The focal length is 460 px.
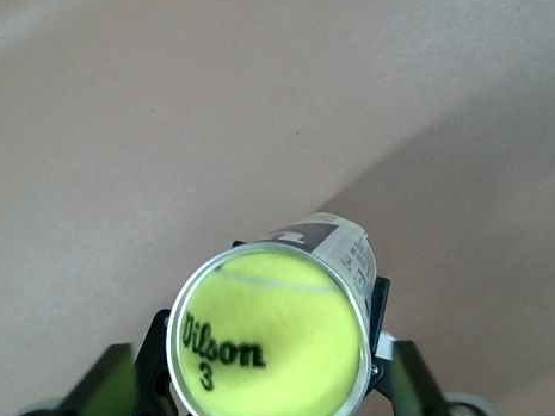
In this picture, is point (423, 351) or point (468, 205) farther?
point (423, 351)

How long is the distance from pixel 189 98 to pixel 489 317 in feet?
0.961

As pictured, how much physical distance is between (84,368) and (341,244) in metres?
0.307

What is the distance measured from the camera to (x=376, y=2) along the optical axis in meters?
0.331

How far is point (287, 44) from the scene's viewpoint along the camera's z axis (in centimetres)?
34.6

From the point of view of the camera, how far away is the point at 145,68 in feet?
1.196

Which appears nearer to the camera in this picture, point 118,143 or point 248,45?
point 248,45

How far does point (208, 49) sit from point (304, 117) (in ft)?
0.302

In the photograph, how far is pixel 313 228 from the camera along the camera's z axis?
250 millimetres

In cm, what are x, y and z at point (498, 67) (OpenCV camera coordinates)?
(16.2, -10.3, 32.7)

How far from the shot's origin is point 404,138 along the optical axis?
34.6 centimetres

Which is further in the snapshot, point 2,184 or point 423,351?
point 2,184

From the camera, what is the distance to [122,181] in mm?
384

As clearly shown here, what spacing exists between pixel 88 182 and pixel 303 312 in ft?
0.915

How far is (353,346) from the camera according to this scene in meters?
0.172

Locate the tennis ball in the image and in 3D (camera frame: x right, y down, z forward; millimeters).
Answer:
(267,356), at (-3, 51, 162)

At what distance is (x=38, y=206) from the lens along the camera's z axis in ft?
1.310

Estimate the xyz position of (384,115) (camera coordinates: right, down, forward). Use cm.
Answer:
(8.1, -7.1, 34.4)
